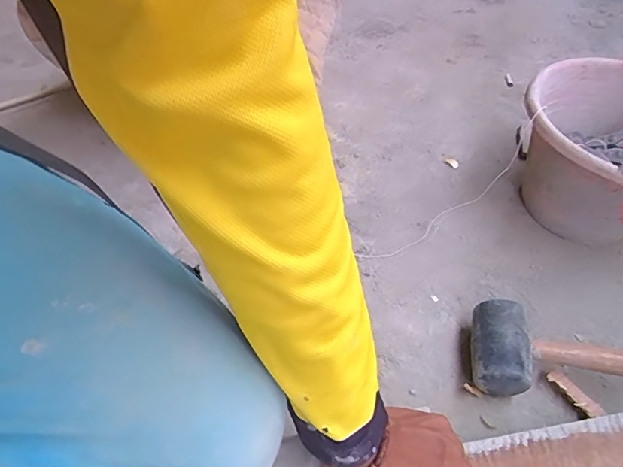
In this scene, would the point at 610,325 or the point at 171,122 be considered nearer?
the point at 171,122

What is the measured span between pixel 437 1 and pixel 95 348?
3.716 feet

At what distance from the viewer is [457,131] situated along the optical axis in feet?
2.517

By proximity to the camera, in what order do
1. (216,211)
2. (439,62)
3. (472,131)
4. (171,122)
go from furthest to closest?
(439,62), (472,131), (216,211), (171,122)

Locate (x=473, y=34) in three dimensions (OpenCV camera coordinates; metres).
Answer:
(0.348, -0.425, 0.994)

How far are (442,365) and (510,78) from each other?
2.019 feet

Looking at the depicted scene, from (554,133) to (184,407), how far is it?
488 millimetres

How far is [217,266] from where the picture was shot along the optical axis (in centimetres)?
24.3

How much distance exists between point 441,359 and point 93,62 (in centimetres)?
44.3

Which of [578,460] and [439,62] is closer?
[578,460]

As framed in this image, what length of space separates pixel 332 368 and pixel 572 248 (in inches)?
19.75

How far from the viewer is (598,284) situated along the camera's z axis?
1.925 ft

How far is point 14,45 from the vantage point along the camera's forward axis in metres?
0.906

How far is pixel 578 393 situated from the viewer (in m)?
0.462

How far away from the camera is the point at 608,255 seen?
0.622 metres

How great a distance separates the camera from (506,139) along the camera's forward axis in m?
0.759

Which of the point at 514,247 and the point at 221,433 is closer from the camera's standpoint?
the point at 221,433

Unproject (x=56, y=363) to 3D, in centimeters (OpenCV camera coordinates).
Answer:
(-12.6, 6.5, 24.5)

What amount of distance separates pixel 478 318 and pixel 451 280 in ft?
0.294

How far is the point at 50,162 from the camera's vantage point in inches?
12.91

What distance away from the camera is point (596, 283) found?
23.11 inches

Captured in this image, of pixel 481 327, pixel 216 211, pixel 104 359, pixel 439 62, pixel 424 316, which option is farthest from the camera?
pixel 439 62

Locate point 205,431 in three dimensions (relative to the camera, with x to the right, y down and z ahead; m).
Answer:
(-0.055, 0.104, 0.251)
